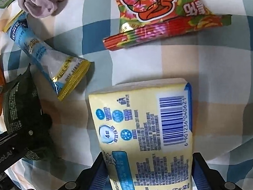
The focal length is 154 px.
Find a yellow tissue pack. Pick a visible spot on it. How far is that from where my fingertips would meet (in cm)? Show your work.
Where the fingertips would meet: at (149, 157), depth ≈ 12.9 cm
Yellow tissue pack: at (145, 135), depth ≈ 8.8 cm
Ahead = object depth - fingertip depth = 8.8 - 12.9 = -4.1 cm
Right of the fingertips ≈ -0.3 cm
Down from the fingertips ≈ -2.5 cm
Total distance = √(ahead² + right² + down²) = √((-4.1)² + (-0.3)² + (-2.5)²) = 4.8 cm
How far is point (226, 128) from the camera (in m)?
0.117
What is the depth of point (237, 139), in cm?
11.8
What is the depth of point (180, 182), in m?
0.096
